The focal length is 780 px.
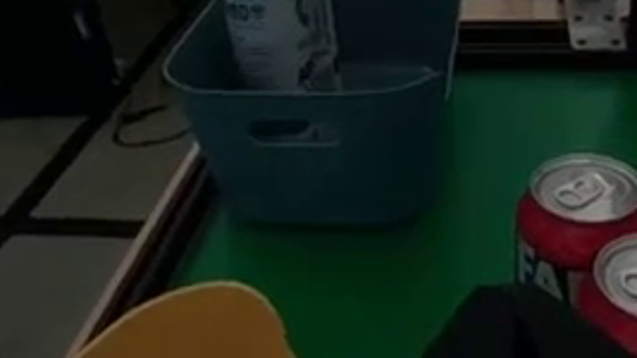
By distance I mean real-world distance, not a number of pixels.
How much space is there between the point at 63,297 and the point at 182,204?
53.31 inches

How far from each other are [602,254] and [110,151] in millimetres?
2153

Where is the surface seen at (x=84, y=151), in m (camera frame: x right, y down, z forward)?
(-0.669, -0.079, 2.361)

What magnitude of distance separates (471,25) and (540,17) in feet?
0.243

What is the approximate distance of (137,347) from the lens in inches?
12.96

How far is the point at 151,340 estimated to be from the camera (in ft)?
1.087

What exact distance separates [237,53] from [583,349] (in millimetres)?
523

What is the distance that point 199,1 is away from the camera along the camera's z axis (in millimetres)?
3203

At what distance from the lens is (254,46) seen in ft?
1.858

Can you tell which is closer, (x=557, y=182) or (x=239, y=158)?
(x=557, y=182)

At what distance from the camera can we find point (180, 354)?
33.7 centimetres

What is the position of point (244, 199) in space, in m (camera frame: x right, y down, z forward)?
(-0.049, 0.014, 0.547)

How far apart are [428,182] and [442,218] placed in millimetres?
30

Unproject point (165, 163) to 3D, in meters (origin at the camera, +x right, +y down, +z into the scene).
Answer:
(-0.419, -0.043, 2.251)

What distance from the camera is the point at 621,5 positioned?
2.429ft

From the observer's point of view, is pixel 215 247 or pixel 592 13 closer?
pixel 215 247

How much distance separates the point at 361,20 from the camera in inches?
27.62

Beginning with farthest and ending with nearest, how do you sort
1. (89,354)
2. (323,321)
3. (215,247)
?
(215,247), (323,321), (89,354)

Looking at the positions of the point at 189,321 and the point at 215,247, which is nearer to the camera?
the point at 189,321

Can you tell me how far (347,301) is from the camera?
19.23 inches

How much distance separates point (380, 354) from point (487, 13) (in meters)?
0.474

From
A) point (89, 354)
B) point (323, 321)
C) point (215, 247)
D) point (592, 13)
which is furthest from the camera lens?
point (592, 13)

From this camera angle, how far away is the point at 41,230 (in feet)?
6.738
